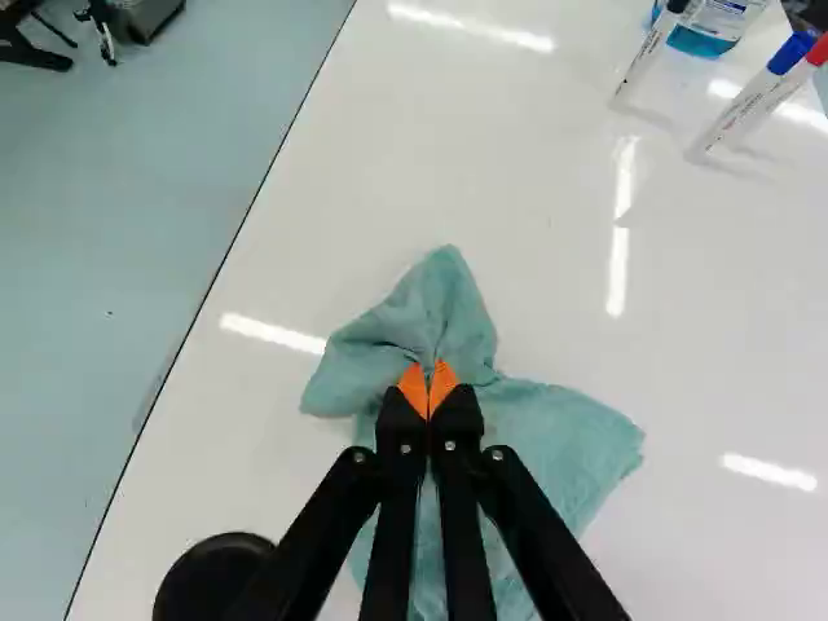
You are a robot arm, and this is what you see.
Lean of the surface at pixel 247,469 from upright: 90 degrees
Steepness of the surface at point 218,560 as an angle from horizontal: 2 degrees
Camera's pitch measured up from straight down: 21 degrees
